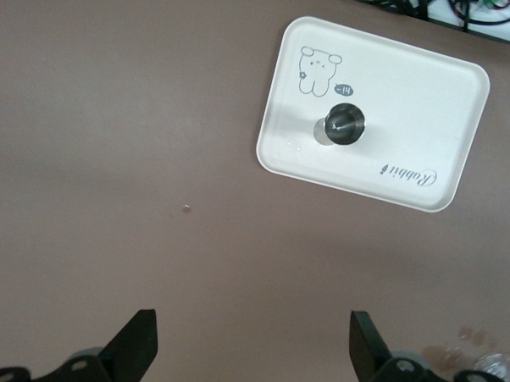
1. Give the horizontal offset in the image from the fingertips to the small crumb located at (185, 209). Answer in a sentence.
The side-to-side move that centers the gripper on the small crumb located at (185, 209) is 12.4 cm left.
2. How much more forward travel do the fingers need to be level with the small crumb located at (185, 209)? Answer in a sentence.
For the fingertips to be even with the small crumb located at (185, 209), the arm must advance 34.0 cm.
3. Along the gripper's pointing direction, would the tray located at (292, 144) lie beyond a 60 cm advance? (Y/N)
N
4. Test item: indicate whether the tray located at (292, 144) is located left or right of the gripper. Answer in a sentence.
Horizontally, the tray located at (292, 144) is offset from the gripper to the right.
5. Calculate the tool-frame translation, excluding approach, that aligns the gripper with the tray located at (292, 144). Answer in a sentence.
To line the gripper up with the tray located at (292, 144) in its own frame, it should move 3.8 cm right and 12.6 cm up.
